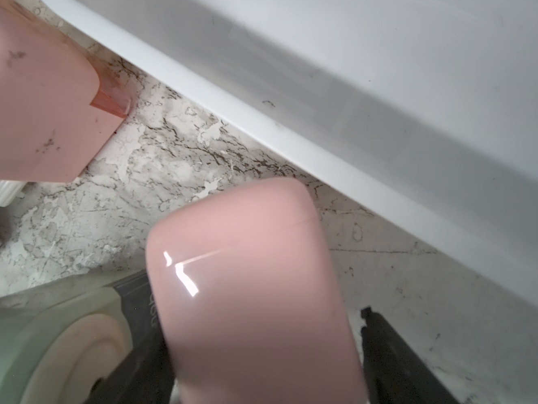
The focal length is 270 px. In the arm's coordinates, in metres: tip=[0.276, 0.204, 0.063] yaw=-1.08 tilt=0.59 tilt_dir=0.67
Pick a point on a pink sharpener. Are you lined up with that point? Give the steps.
Pink sharpener: pixel (247, 281)
Going straight down, the gripper lands at: (271, 335)
Offset right in the picture ≈ -0.003 m
Offset up in the picture ≈ 0.022 m
Picture right, in the arm's axes = (cos(yaw), sin(yaw)) = (cos(-1.08), sin(-1.08)) = (0.471, -0.882)
Picture up, in the arm's axes = (-sin(yaw), cos(yaw)) = (0.882, 0.471)
Move = offset right * picture right + offset up * picture up = -0.003 * (0.471, -0.882) + 0.022 * (0.882, 0.471) = (0.018, 0.013) m
Target = tip + move = (0.276, 0.204) + (0.018, 0.013) = (0.294, 0.217) m
Distance to move = sqrt(0.018^2 + 0.013^2) = 0.022 m
Lined up (within 0.02 m)? 0.022 >= 0.02, so no
